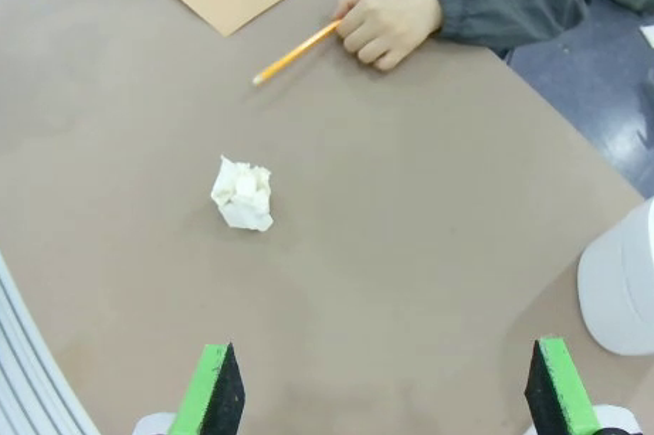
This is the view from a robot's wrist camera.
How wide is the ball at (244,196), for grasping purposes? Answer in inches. Around 2.1 inches across.
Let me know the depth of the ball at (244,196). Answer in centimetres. The ball at (244,196) sits about 44.7 centimetres away.
